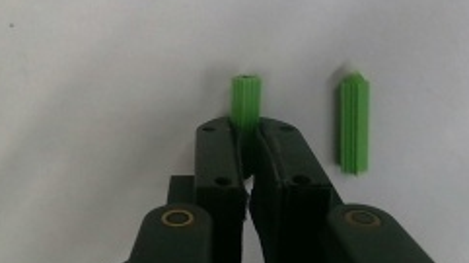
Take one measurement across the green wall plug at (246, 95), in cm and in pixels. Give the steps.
True span ≈ 1.4 cm
Edges: (246, 76), (246, 133)
Span in pixels = 133 - 76 = 57 px
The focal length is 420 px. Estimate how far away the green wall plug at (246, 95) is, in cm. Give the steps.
Depth = focal length · true span / span in pixels = 420 · 1.4 / 57 = 10.3 cm
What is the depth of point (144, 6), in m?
0.102
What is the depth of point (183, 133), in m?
0.113
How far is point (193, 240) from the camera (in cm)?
6.5
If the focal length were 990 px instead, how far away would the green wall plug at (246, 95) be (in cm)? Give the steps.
Depth = focal length · true span / span in pixels = 990 · 1.4 / 57 = 24.3 cm
